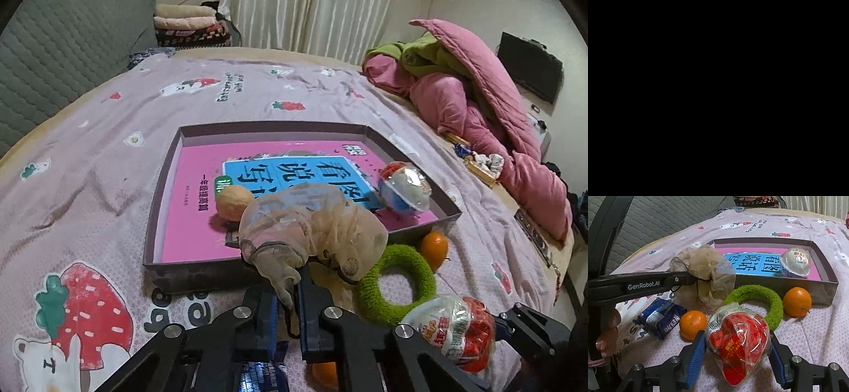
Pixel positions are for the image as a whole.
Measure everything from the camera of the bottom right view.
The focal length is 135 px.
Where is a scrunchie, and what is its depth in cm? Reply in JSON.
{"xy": [705, 268], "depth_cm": 17.0}
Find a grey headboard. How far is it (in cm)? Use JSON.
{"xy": [650, 210], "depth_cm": 60.3}
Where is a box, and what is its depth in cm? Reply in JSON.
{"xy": [821, 287], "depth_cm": 15.4}
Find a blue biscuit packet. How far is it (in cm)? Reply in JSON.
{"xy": [661, 318], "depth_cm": 16.6}
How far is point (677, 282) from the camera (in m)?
0.150
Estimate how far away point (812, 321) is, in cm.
15.1
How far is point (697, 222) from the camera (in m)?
1.021
